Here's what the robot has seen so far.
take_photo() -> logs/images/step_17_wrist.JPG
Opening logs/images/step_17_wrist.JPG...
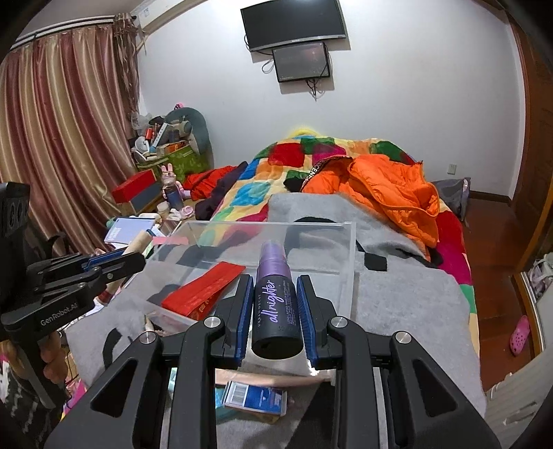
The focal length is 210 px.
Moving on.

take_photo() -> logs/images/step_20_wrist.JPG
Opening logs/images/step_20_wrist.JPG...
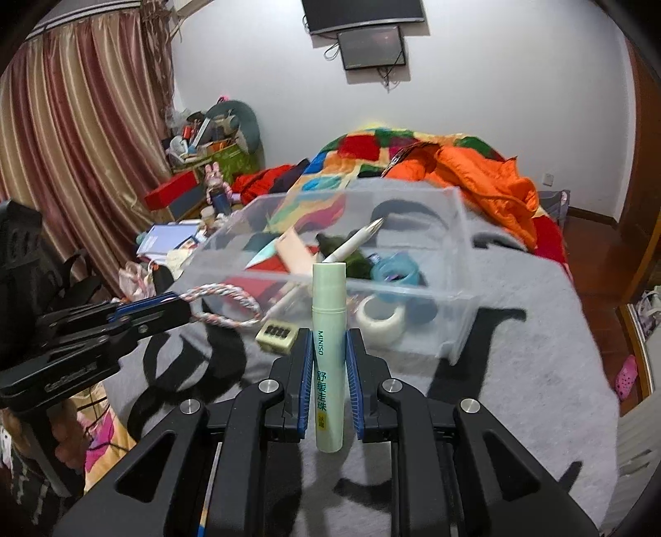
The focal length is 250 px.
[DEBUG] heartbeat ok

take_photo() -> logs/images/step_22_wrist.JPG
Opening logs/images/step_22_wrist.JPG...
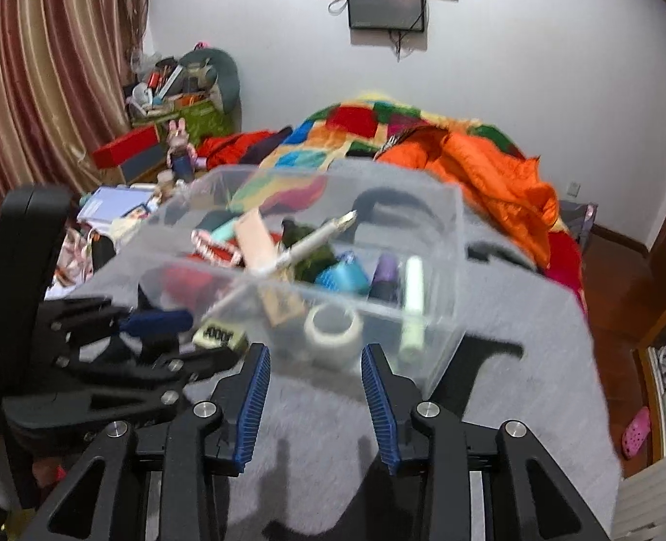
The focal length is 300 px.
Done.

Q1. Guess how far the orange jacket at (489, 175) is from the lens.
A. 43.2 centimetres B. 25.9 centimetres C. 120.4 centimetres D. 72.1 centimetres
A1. A

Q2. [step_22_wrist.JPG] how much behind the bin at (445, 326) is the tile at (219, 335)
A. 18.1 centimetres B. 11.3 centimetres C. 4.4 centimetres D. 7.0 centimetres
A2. D

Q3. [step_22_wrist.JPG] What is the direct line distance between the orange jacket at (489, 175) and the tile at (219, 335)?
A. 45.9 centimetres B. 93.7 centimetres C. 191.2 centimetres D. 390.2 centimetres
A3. A

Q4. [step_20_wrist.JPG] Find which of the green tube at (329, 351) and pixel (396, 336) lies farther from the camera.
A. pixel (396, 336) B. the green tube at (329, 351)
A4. A

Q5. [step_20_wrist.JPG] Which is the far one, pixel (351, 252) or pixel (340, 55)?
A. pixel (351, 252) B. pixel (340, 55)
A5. B

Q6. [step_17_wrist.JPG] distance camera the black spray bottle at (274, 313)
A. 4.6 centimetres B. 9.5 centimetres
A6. B

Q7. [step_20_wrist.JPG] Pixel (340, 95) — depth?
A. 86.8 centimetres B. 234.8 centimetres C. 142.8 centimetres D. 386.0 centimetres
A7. C

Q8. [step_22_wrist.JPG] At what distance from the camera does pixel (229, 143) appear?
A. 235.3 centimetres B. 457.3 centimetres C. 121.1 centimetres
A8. C

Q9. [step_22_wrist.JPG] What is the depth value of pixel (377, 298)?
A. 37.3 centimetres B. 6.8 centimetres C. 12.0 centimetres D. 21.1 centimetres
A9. D

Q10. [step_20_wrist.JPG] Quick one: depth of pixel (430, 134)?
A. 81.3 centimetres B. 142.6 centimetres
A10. B

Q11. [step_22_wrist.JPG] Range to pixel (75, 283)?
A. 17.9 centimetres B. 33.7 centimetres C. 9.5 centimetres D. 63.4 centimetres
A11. D

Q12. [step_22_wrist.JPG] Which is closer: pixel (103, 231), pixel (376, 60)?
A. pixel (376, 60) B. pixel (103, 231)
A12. B

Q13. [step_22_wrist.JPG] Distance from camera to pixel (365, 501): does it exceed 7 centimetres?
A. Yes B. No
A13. A

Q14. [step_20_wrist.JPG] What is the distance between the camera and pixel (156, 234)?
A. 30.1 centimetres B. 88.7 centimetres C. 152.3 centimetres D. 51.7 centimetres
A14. B

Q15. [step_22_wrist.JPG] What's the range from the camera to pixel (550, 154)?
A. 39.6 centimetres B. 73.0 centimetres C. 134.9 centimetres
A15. C

